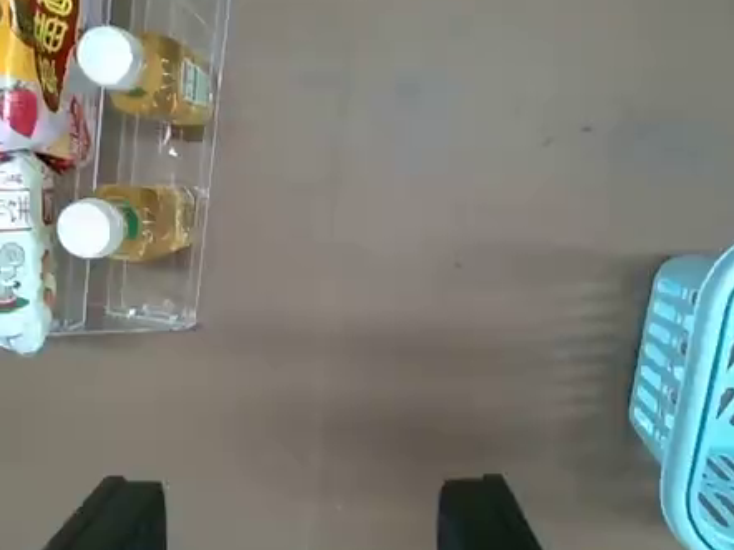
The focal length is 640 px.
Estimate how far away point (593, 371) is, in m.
0.589
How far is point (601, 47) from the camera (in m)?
0.551
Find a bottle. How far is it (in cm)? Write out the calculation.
Position in the image: (155, 80)
Endpoints: (137, 114), (155, 36)
Size in pixels = √((155 - 137)² + (114 - 36)²) = 80 px
Actual size ≈ 6.0 cm
Distance = focal length × actual size / size in pixels = 640 × 6.0 / 80 = 48.0 cm
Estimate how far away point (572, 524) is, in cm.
61.0
